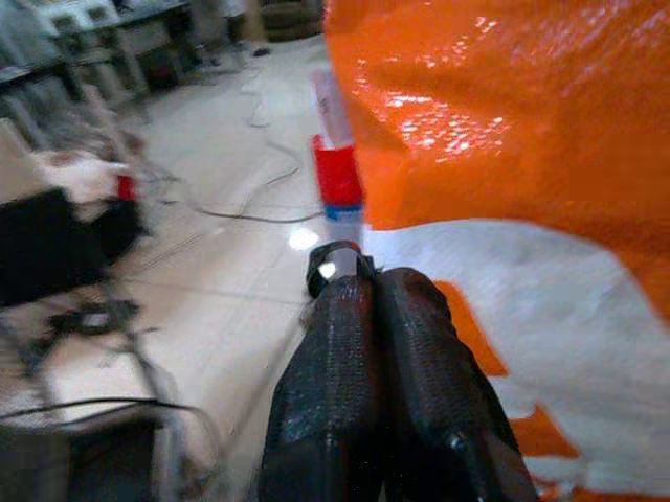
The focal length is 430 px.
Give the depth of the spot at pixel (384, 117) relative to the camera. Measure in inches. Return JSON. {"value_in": 8.5}
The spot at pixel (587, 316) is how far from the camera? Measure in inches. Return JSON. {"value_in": 7.5}
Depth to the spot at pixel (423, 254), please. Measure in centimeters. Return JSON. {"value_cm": 22.4}
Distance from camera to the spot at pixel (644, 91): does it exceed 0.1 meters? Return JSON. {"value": true}
